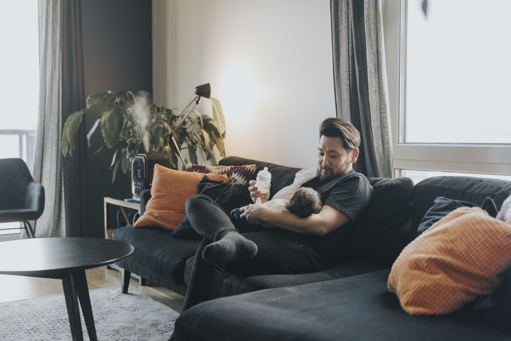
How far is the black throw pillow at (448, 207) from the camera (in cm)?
148.0
